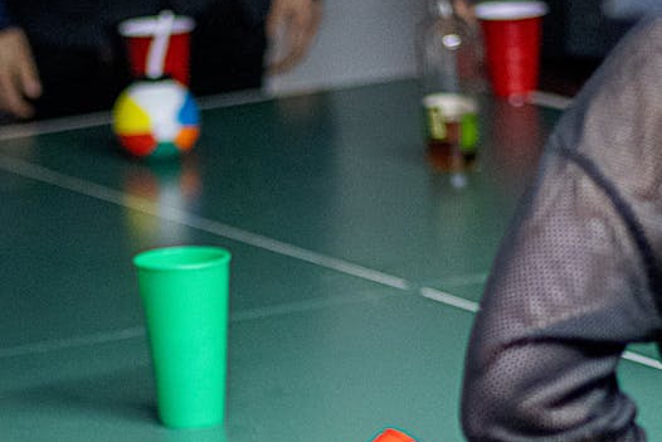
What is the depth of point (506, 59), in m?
3.33
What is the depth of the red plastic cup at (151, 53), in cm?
332.6
